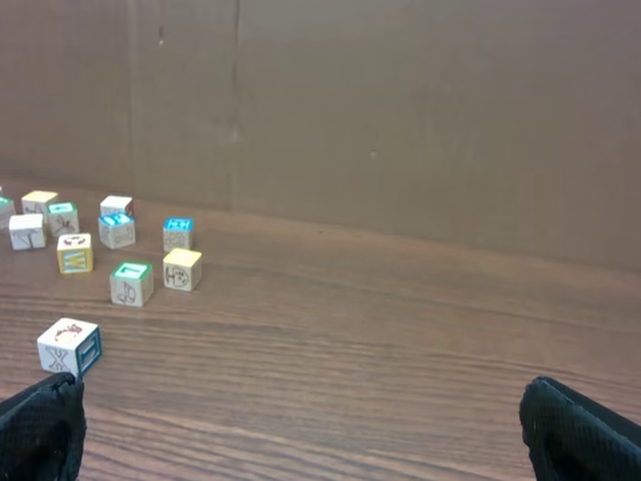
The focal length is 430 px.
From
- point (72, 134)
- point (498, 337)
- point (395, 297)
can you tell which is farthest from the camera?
point (72, 134)

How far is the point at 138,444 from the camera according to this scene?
28.3 cm

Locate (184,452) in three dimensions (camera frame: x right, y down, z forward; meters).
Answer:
(-0.089, 0.139, 0.282)

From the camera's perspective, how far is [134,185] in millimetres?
649

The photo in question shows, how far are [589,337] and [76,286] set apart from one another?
534 millimetres

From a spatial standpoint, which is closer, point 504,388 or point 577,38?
point 504,388

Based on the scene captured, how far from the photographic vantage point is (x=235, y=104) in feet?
1.916

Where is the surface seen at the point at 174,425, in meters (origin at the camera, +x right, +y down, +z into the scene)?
(-0.102, 0.128, 0.299)

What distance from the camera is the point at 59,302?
40.1 cm

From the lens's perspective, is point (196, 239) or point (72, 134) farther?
point (72, 134)

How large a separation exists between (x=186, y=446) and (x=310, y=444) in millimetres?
84

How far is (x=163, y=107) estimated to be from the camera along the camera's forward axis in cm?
59.5

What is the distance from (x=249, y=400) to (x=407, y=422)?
121mm

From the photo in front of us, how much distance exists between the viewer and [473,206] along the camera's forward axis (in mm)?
617

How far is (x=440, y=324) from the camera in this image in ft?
1.479

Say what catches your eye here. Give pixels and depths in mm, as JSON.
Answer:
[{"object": "lone cube", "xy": [70, 349], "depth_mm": 310}, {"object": "brown board wall", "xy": [426, 122], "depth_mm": 573}]

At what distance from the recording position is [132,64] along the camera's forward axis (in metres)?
0.575

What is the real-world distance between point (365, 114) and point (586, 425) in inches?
21.21
